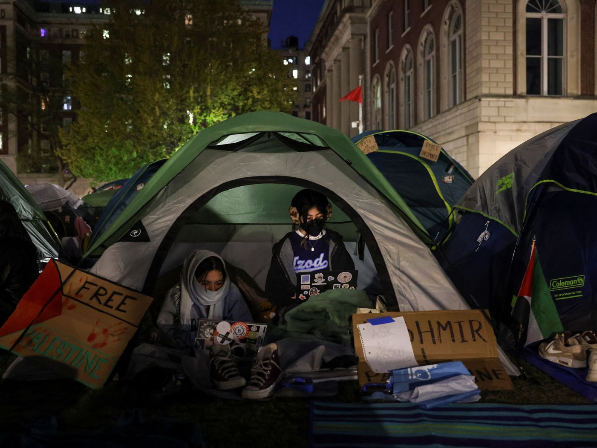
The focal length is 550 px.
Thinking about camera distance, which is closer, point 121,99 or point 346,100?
point 121,99

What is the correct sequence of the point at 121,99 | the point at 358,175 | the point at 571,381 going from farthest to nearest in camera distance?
the point at 121,99 > the point at 358,175 > the point at 571,381

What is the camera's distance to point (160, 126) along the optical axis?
21014mm

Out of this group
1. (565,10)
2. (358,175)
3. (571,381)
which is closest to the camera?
(571,381)

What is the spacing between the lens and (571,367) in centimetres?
392

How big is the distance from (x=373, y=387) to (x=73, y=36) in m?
56.5

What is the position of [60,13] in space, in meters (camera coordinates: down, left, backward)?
(-21.07, 23.75, -54.83)

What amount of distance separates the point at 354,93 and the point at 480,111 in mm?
6503

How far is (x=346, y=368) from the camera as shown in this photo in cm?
381

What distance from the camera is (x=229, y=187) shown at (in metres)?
4.57

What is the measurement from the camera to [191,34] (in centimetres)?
2119

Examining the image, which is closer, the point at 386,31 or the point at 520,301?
the point at 520,301

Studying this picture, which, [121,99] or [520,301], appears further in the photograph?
[121,99]

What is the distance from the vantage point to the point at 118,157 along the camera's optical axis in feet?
80.1

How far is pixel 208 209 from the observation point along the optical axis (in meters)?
6.33

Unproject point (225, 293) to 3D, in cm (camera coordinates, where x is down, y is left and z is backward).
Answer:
(57, 60, -450)

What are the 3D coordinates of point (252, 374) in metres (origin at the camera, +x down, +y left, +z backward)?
(0.96, 0.29, -3.52)

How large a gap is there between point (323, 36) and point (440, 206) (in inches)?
1688

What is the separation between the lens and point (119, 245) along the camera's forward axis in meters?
4.14

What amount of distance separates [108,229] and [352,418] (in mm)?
2348

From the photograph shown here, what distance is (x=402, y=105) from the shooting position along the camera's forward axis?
77.7 feet

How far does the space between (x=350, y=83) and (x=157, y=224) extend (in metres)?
29.1

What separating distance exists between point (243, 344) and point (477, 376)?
1.67 metres
